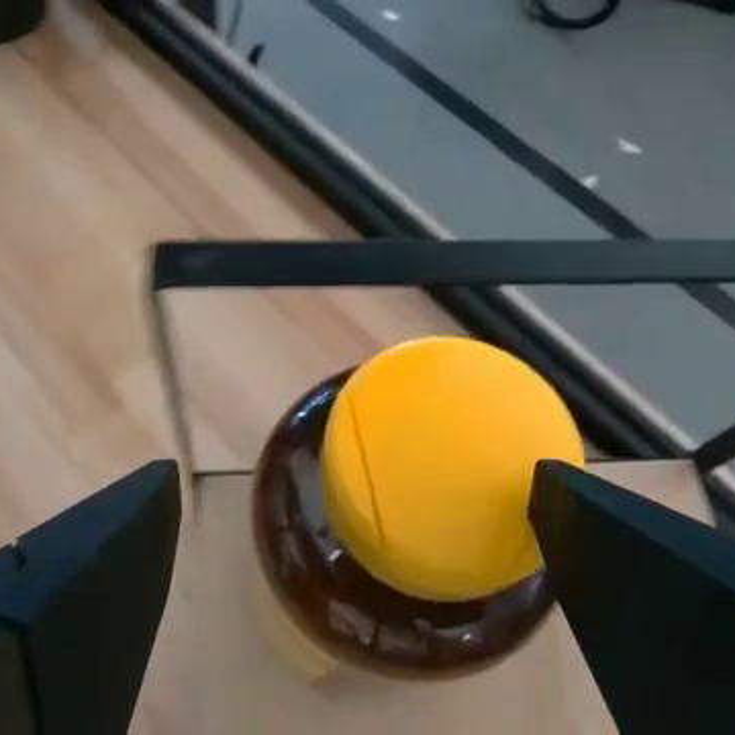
Follow the gripper's pointing line: does it get within 4 centimeters of the yellow cap @ (450, 417)? Answer yes or no. -> yes
From the tips of the fingers, how far forward along the approach axis is the yellow cap @ (450, 417) (centimeters)? -> 1.4 centimeters
